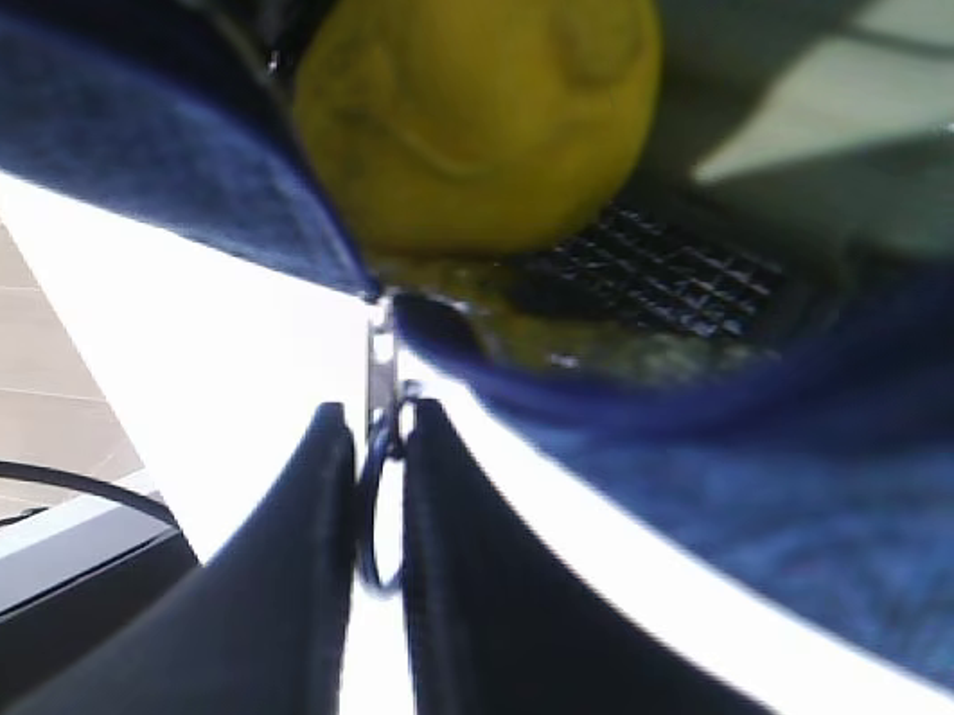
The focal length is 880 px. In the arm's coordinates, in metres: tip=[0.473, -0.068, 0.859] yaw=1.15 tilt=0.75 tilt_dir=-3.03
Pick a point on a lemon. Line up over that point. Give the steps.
Lemon: at (473, 78)
Going straight down, the gripper lands at: (545, 457)
Gap right in the picture ≈ 0.016 m, after correcting for the viewing angle (in raw pixels, the point is left of the landing spot)
Gap up in the picture ≈ 0.052 m
Picture right, in the arm's axes = (cos(yaw), sin(yaw)) = (cos(1.15), sin(1.15)) = (0.408, 0.913)
Picture up, in the arm's axes = (-sin(yaw), cos(yaw)) = (-0.913, 0.408)
Move = gap right · picture right + gap up · picture up = 0.016 · (0.408, 0.913) + 0.052 · (-0.913, 0.408) = (-0.041, 0.036) m
New position = tip + move = (0.473, -0.068) + (-0.041, 0.036) = (0.432, -0.032) m
Length of the move = √((-0.041)² + 0.036²) = 0.055 m
Lined up before moving (within 0.02 m)? 0.055 ≥ 0.02, so no
